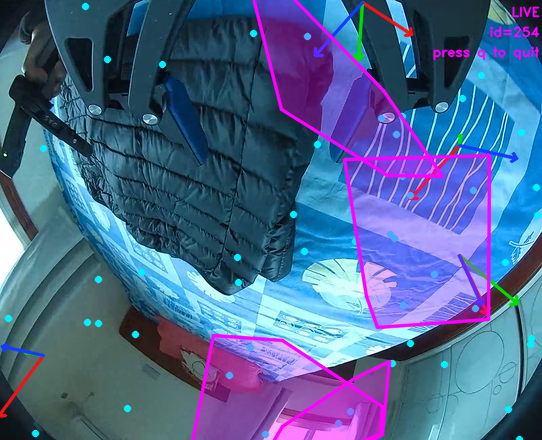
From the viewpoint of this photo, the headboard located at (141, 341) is 1305 millimetres away.
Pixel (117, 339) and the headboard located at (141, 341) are 304 millimetres apart.
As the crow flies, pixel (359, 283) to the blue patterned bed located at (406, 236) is 100 millimetres.
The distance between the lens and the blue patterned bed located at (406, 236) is 187 millimetres.
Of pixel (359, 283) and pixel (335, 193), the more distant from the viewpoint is pixel (359, 283).
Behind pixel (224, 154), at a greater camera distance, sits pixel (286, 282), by 158 millimetres.
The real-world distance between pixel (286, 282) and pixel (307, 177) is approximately 187 millimetres.
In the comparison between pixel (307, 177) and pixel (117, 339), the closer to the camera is pixel (307, 177).
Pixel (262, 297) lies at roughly 390 millimetres from the camera.
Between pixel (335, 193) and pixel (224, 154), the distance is 111 millimetres.
